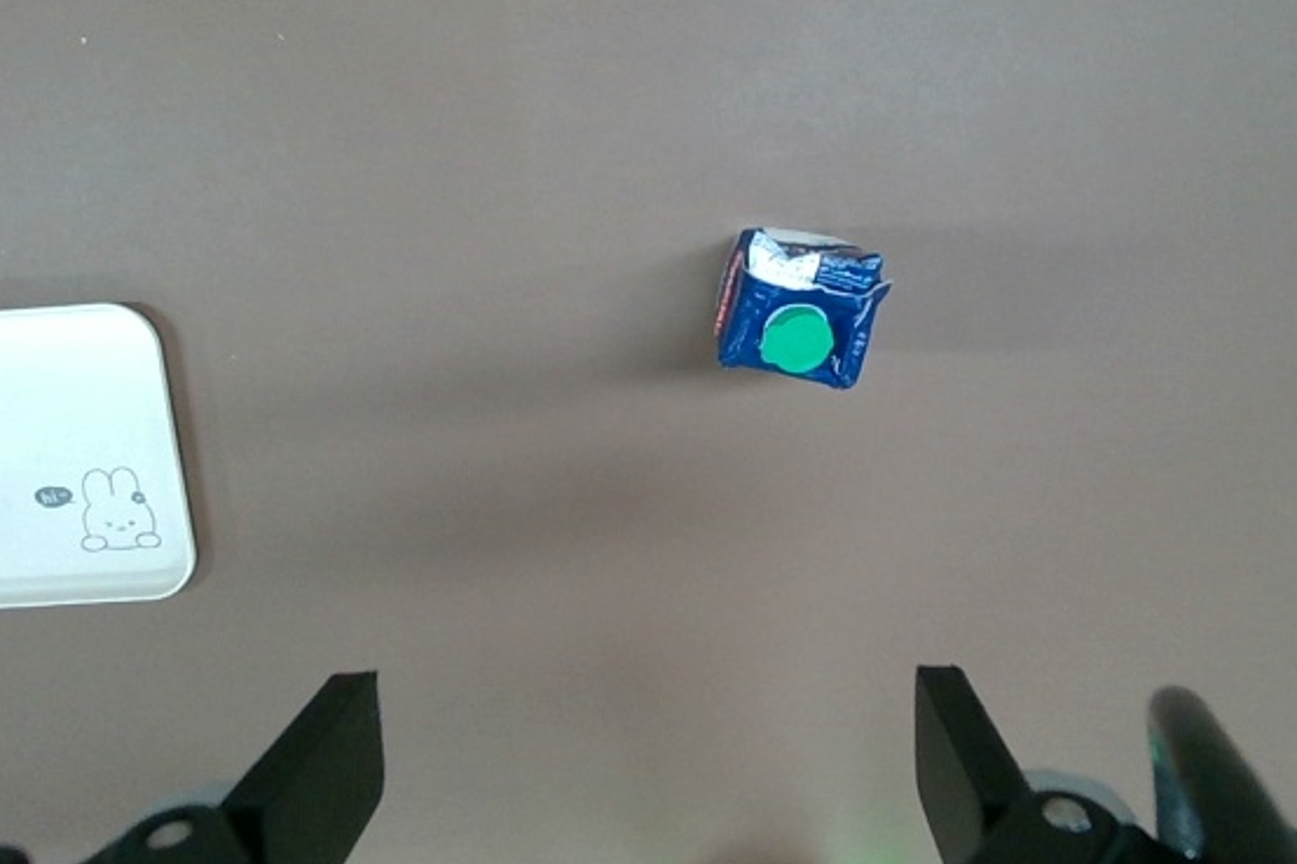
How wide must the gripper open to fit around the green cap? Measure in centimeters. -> approximately 3.3cm
